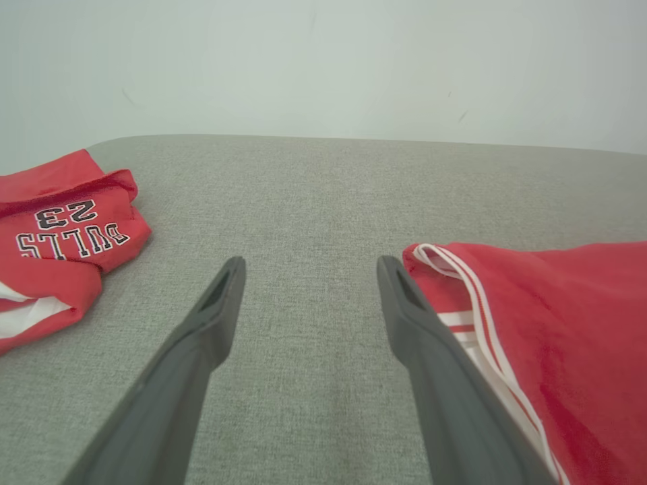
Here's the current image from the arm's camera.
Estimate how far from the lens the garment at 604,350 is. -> About 15.4 cm from the camera.
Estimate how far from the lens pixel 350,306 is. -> About 19.8 cm from the camera.
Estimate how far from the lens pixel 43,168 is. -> About 28.5 cm from the camera.
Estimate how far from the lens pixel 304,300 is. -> About 20.1 cm from the camera.
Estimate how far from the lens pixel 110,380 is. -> About 16.2 cm from the camera.
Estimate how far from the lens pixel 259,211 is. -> About 26.9 cm from the camera.
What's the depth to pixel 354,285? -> 21.1 cm or so.
